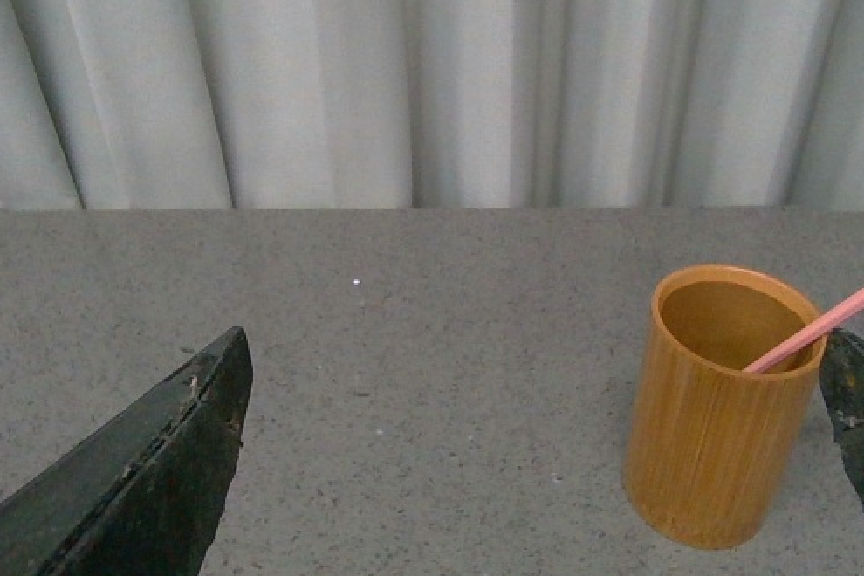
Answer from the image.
<question>For alignment with the thin pink plastic chopstick near [807, 330], would you move the gripper left or right? Tell me briefly.</question>
<answer>Hmm, right.</answer>
<question>Where is the round orange-brown wooden holder near [714, 426] vertically relative to where my hand is pointing, in the wrist camera image? Tell me briefly.</question>
<answer>You need 18.9 centimetres down.</answer>
<question>How far to the side of the end effector does the round orange-brown wooden holder near [714, 426] lie? Tell me briefly.</question>
<answer>That's 10.9 centimetres to the right.</answer>
<question>What is the remaining forward travel for the fingers to reach the round orange-brown wooden holder near [714, 426]? Tell me briefly.</question>
<answer>I'd say 15.0 centimetres.</answer>
<question>By how much should the gripper move forward to bring its tips level with the thin pink plastic chopstick near [807, 330]? Tell me briefly.</question>
<answer>Looks like 17.2 centimetres.</answer>
